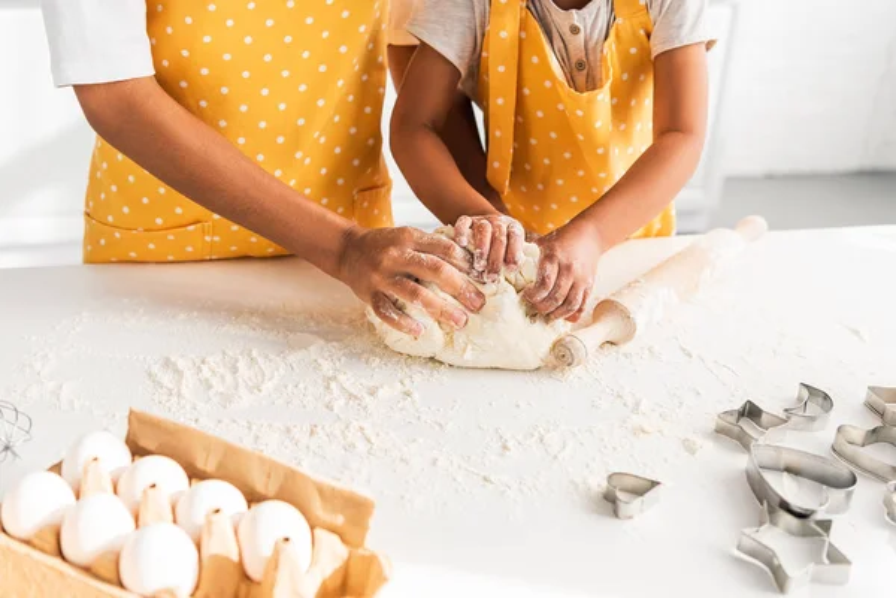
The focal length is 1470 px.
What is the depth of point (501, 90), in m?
1.53
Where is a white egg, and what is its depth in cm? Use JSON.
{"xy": [269, 534], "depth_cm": 97.4}
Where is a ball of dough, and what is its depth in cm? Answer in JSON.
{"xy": [484, 328], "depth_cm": 131.2}
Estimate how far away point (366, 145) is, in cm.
154.9
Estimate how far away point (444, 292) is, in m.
1.33
